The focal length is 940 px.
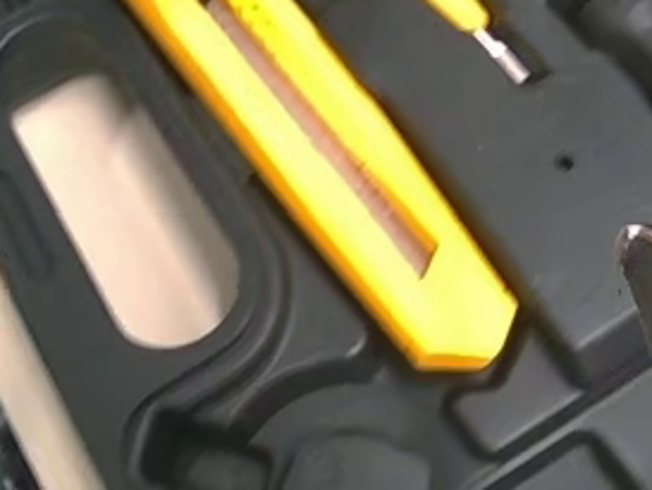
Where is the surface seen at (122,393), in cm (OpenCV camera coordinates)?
(-3.6, 2.6, 16.6)

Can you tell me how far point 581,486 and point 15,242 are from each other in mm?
113

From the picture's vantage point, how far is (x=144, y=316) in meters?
0.194

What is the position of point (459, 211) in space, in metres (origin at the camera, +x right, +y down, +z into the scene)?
(0.025, -0.007, 0.183)

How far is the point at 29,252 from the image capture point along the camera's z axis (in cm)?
17.7

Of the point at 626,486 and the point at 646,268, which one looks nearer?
the point at 646,268

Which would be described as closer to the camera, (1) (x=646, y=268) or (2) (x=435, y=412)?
(1) (x=646, y=268)

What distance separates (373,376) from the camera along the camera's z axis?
0.178m

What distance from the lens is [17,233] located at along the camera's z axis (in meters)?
0.178

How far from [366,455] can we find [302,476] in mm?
12

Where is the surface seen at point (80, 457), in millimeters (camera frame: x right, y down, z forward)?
(-48, 41, 183)

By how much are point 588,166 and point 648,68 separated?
2.4 cm

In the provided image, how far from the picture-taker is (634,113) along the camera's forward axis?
186 mm

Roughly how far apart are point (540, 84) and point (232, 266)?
2.85 inches

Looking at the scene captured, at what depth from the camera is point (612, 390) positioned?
6.81 inches

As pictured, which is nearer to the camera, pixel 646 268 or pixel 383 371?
pixel 646 268

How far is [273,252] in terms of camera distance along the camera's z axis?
180mm

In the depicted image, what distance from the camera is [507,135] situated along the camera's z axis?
18.7 cm

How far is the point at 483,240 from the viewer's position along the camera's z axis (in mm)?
181

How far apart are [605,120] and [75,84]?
0.386 feet

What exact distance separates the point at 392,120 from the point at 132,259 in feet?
0.204
